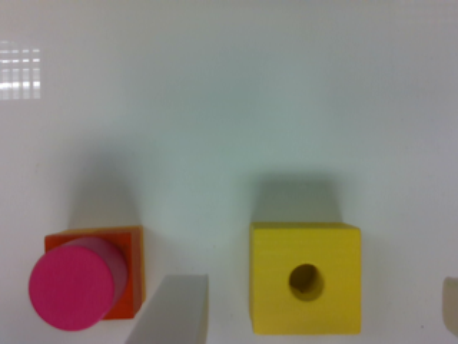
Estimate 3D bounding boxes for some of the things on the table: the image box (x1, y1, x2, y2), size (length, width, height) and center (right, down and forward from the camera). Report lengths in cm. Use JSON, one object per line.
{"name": "yellow block with hole", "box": [250, 222, 361, 334], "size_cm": [5.0, 4.9, 3.0], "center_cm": [3.5, 5.0, 21.9]}

